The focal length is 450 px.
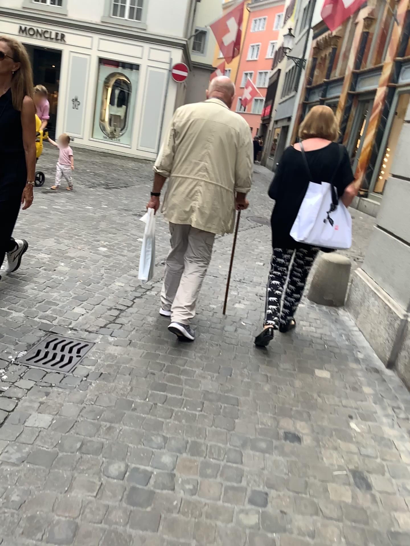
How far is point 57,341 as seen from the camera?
2742 millimetres

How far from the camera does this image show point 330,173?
9.14ft

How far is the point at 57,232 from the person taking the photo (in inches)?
186

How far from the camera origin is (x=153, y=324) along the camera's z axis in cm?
316

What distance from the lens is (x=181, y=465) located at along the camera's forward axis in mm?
1884

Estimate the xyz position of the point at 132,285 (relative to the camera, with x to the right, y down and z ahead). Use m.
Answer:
(-0.60, 0.16, 3.80)

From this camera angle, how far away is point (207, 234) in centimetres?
299

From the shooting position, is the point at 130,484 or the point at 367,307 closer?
the point at 130,484

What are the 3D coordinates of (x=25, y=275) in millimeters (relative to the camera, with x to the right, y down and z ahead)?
(-1384, 63, 3518)

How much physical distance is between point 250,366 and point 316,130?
1513mm

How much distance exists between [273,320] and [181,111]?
4.74 feet

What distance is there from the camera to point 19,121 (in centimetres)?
281

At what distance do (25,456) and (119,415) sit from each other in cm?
46

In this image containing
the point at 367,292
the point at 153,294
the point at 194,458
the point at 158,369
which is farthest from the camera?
the point at 153,294

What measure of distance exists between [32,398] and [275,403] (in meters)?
1.23

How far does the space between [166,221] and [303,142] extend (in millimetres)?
990

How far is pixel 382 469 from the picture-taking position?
2031 mm

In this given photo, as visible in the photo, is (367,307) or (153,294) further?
(153,294)

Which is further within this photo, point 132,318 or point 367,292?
point 367,292

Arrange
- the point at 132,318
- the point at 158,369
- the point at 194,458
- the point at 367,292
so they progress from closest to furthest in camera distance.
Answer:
1. the point at 194,458
2. the point at 158,369
3. the point at 132,318
4. the point at 367,292

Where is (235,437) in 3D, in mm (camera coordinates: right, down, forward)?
(142, 788, 2100)

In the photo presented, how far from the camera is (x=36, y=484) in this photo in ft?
5.55

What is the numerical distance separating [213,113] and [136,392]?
1.68 m
